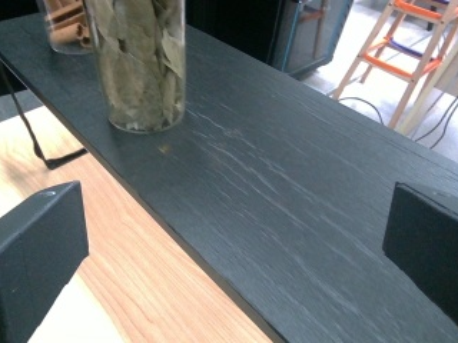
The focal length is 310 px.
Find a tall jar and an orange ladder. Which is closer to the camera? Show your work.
Tall jar: at (138, 26), depth ≈ 19.7 cm
Orange ladder: at (440, 16), depth ≈ 133.5 cm
Compare the depths: 19.7 < 133.5
Closer to the camera: tall jar
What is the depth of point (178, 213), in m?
0.20
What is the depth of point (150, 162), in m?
0.23
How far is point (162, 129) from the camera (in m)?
0.25
